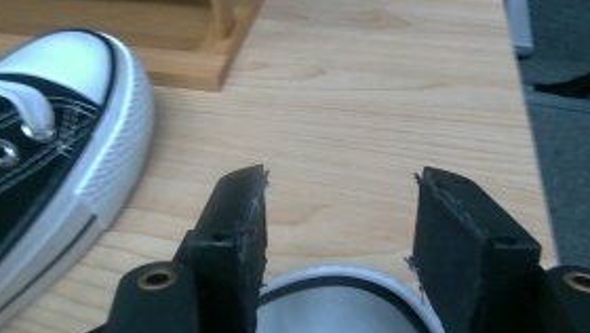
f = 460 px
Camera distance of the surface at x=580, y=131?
1.120 m.
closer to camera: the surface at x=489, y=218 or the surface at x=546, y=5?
The surface at x=489, y=218.
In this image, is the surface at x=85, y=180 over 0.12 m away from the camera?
Yes.
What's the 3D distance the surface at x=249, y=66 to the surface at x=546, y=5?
1.631 m.
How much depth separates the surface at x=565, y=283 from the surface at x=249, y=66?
0.199 m.
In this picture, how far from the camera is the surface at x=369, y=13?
0.306 m.
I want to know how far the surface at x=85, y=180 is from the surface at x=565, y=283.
0.152 m.
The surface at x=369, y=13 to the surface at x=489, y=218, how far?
0.253 m.
